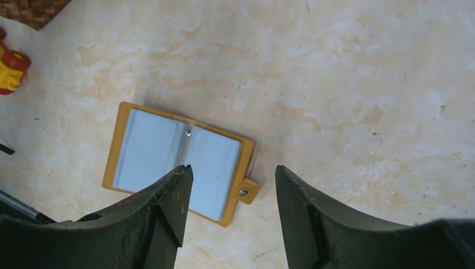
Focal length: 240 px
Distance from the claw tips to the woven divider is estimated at 0.349 metres.
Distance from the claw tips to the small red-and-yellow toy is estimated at 0.369 metres.
